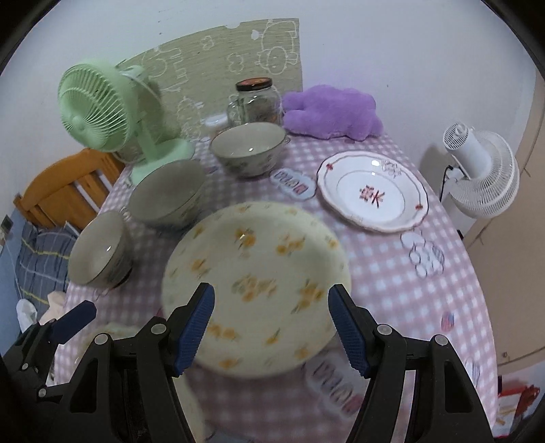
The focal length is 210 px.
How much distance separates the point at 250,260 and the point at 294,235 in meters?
0.061

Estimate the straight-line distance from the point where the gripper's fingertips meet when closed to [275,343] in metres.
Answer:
0.076

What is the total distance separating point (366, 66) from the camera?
0.344 metres

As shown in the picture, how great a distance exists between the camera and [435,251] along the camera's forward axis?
23.1 cm

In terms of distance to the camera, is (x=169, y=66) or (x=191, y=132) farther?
(x=191, y=132)

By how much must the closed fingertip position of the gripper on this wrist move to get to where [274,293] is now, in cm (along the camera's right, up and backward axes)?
(0.3, -2.9, -9.6)

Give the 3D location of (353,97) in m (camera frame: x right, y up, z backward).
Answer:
(0.175, 0.290, -0.354)

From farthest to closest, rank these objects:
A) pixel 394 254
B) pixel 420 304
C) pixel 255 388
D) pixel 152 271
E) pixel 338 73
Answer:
pixel 338 73, pixel 152 271, pixel 394 254, pixel 420 304, pixel 255 388

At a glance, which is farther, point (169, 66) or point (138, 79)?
point (169, 66)

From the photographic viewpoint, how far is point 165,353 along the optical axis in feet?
0.202

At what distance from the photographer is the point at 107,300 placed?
0.239m

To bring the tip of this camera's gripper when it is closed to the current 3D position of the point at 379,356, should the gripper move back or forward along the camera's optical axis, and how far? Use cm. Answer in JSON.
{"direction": "back", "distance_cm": 7.0}

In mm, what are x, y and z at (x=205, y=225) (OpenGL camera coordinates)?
(-83, 11, -258)

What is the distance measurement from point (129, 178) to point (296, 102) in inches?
17.22

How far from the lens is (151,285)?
0.251 m

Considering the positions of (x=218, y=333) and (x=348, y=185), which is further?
(x=348, y=185)

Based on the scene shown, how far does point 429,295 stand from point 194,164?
370mm

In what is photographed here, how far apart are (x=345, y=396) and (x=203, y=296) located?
178 millimetres

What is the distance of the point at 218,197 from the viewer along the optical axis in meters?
0.336

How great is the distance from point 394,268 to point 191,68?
0.549m

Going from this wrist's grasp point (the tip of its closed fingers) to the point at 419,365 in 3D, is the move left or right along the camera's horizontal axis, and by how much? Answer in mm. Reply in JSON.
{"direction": "right", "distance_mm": 57}

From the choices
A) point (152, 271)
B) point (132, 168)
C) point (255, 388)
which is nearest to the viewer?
point (255, 388)

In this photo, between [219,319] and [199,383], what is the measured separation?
79 mm

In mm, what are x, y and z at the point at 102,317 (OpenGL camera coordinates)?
(-254, -126, -222)

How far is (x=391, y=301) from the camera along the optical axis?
8.03 inches

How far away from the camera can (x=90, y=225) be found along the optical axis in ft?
0.791

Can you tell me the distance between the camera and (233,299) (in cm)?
22.7
